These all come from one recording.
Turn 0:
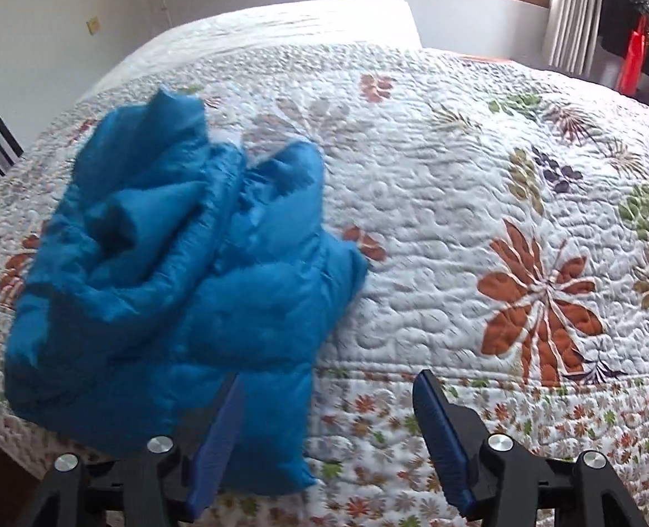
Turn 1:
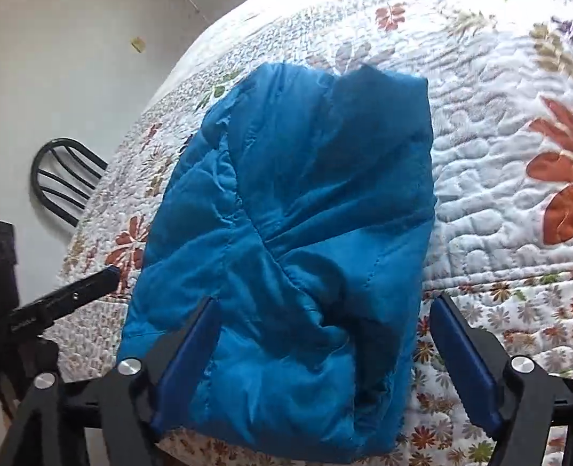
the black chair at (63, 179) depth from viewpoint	120.8 cm.
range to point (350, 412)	13.3 cm.
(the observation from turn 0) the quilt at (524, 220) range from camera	30.6 cm.
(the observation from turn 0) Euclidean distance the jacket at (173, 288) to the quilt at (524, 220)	32.1 cm.
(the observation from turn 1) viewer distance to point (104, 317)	42.9 cm.
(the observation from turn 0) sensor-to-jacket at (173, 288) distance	15.9 cm.
